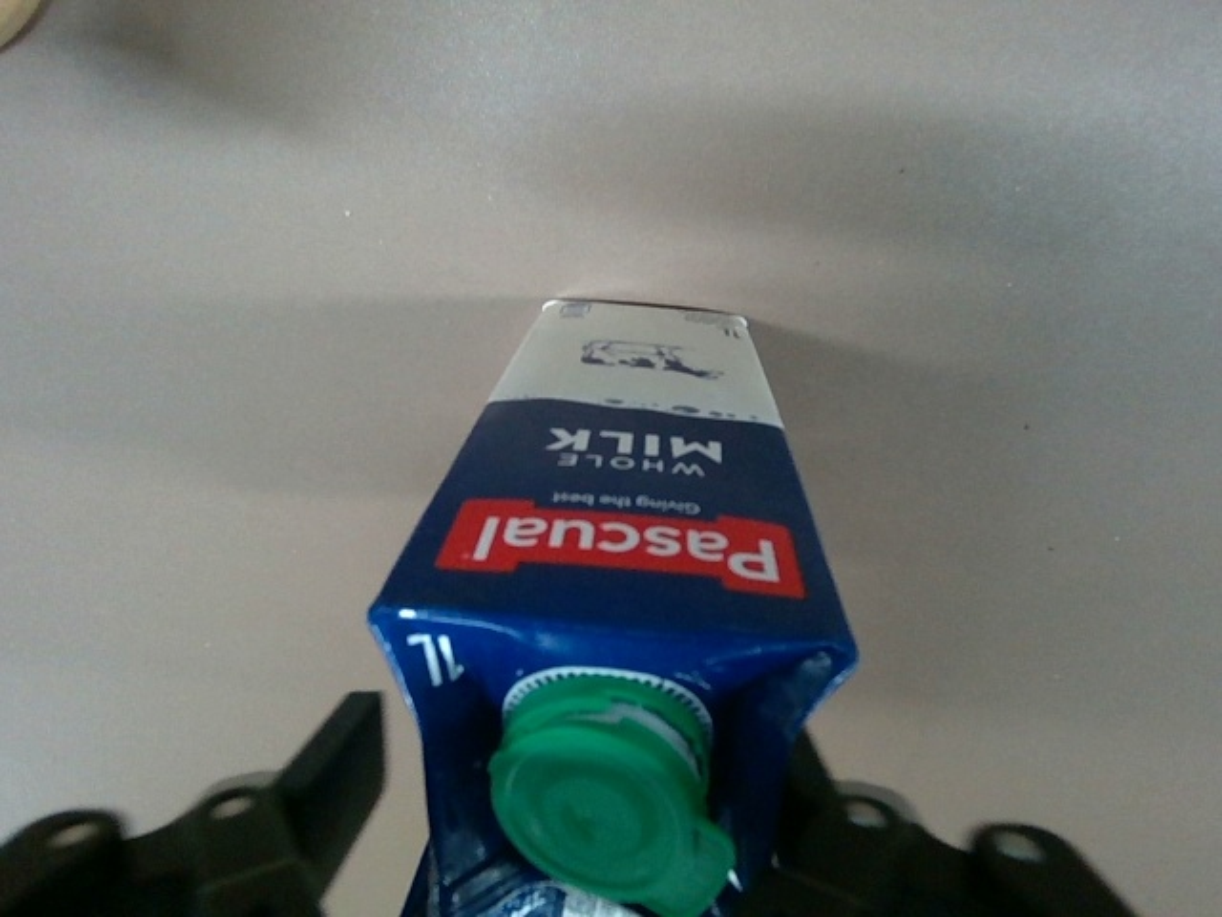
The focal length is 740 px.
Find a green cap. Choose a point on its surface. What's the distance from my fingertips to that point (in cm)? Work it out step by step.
Where the fingertips would meet: pixel (570, 746), depth ~ 16.4 cm
Green cap: pixel (608, 791), depth ~ 10.1 cm
Ahead = object depth - fingertip depth = 10.1 - 16.4 = -6.3 cm
Right of the fingertips ~ 0.9 cm
Down from the fingertips ~ -1.8 cm
Straight-line distance = sqrt(ahead**2 + right**2 + down**2) = sqrt((-6.3)**2 + 0.9**2 + (-1.8)**2) = 6.6 cm
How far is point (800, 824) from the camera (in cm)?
11.6
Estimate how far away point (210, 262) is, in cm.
27.9
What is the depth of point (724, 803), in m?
0.114
